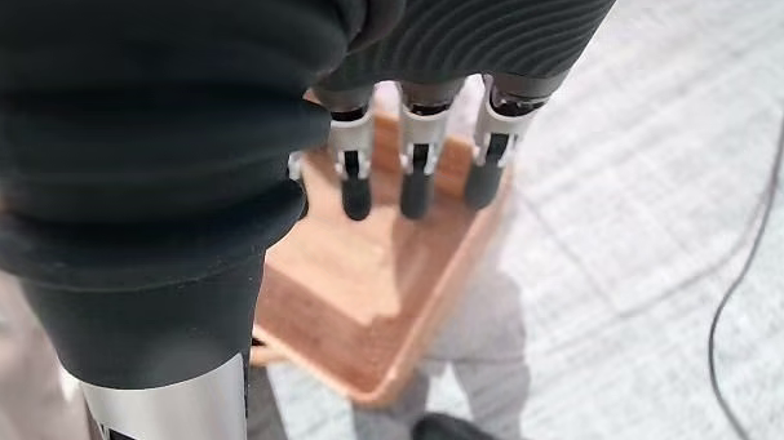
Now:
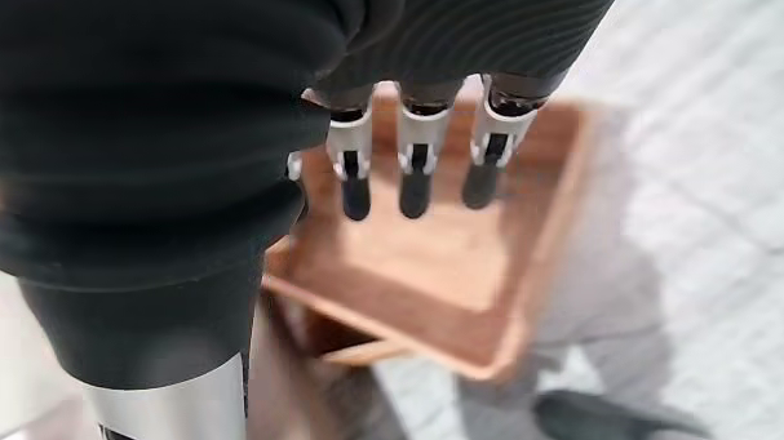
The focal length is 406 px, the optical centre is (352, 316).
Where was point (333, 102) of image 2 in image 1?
on the gripper
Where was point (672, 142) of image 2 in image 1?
[571, 202]
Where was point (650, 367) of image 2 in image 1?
[517, 402]
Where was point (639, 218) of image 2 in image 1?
[532, 265]
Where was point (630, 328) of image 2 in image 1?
[507, 364]
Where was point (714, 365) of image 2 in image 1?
[569, 409]
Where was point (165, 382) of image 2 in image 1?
on the gripper
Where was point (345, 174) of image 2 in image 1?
on the gripper
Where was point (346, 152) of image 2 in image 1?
on the gripper
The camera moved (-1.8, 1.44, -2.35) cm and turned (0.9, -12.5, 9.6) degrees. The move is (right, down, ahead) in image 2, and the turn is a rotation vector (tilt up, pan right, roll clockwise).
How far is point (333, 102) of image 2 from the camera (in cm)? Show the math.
In image 1: it moves with the camera, so can't triangulate
Depth ≈ 13.7 cm
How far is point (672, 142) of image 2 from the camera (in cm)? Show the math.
In image 1: (571, 202)
Lens distortion: small
With the camera's turn undone = (571, 202) rotated by (-0.9, 12.5, -9.6) degrees = (674, 144)
Shift in x = 674 - 672 = 2 px, too small to triangulate
Depth ≈ 56.7 cm
